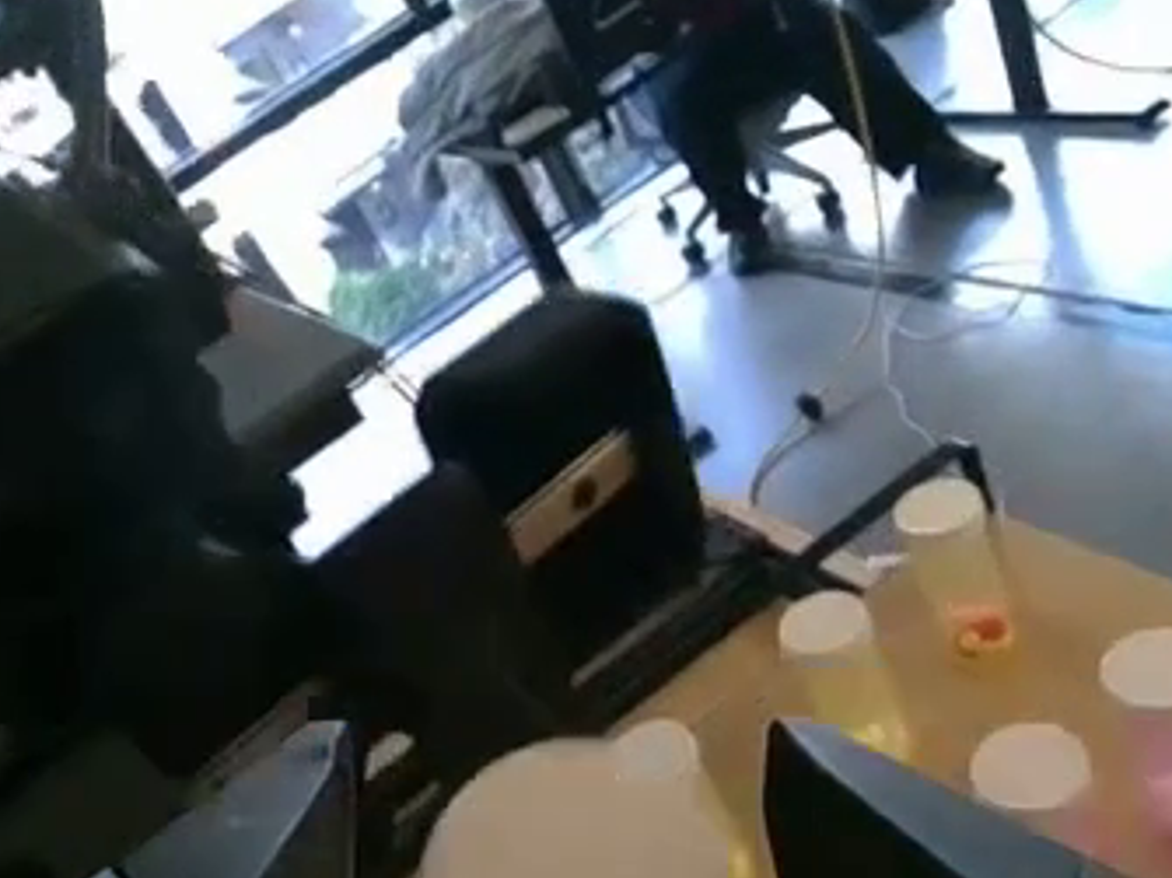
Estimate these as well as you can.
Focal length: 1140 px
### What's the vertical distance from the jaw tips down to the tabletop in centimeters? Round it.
22 centimeters

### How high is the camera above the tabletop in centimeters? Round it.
29 centimeters

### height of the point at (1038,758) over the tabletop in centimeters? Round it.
6 centimeters

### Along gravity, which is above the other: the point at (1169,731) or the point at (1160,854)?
the point at (1169,731)

